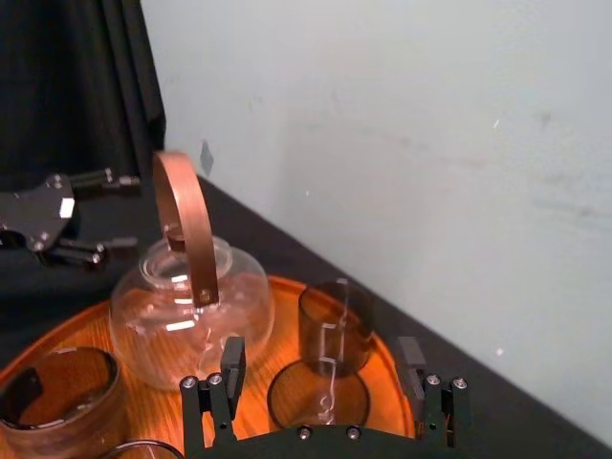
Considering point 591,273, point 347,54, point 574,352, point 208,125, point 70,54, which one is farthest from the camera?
point 70,54

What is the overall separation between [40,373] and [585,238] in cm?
40.8

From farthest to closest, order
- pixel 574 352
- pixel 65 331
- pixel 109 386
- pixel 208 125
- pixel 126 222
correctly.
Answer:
1. pixel 208 125
2. pixel 126 222
3. pixel 65 331
4. pixel 574 352
5. pixel 109 386

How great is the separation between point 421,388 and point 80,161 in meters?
0.997

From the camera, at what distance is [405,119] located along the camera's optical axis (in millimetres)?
373

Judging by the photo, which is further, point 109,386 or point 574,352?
point 574,352

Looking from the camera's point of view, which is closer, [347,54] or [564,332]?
[564,332]

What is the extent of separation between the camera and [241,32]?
0.571 meters

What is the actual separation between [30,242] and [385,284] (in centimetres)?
35.2

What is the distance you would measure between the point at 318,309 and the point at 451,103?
22.4 centimetres

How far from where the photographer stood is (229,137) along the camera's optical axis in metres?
0.687

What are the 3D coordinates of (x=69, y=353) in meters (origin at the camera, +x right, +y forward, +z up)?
(-0.177, 0.277, -0.088)

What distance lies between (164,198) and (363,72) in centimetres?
24.3

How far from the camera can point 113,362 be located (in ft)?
0.876

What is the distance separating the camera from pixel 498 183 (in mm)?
314

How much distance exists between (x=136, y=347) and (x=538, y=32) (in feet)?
1.244

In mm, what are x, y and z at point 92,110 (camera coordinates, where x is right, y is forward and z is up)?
(-514, 889, 298)

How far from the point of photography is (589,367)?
0.292 m

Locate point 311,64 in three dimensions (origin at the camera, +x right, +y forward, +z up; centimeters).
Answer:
(0.4, 46.3, 21.1)

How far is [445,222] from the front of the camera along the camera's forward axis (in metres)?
0.365

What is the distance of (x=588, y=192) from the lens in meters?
0.265

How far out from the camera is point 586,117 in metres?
0.255

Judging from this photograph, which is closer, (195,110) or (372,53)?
(372,53)
